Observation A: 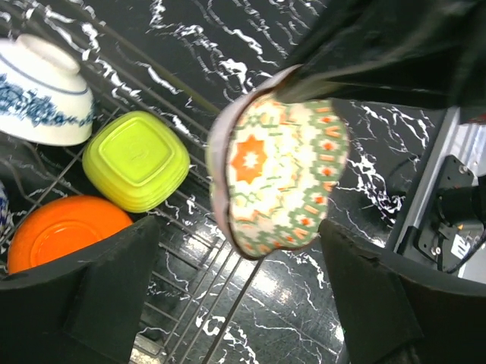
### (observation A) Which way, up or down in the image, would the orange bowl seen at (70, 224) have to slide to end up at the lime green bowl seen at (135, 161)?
up

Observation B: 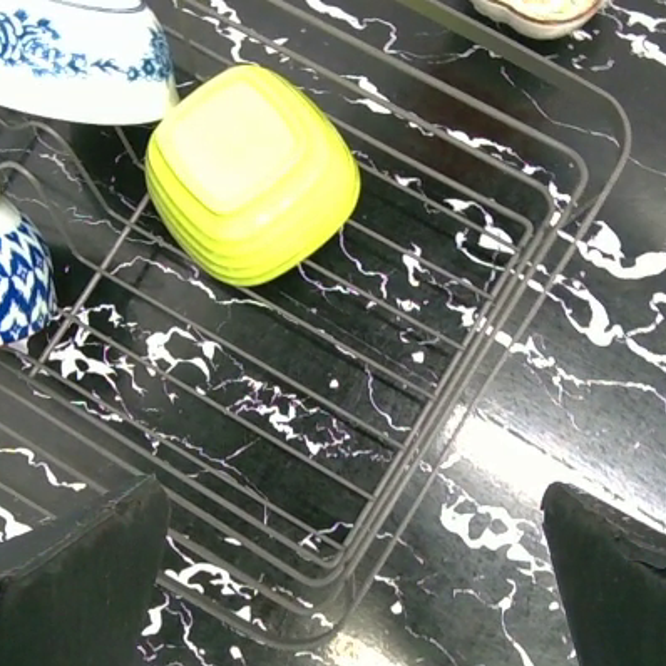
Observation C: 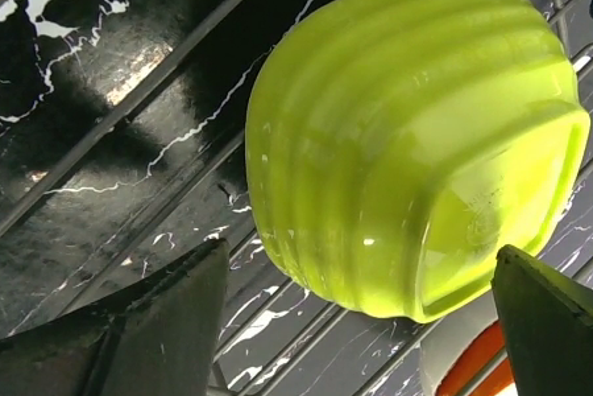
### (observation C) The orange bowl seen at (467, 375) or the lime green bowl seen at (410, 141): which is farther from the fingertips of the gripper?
the orange bowl

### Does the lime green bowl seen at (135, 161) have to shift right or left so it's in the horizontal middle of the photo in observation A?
right

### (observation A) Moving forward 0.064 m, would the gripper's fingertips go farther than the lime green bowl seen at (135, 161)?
no

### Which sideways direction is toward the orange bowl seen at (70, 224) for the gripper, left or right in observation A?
left

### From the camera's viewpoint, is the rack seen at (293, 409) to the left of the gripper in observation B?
yes

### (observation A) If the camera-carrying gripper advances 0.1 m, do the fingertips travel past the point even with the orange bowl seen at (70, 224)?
yes

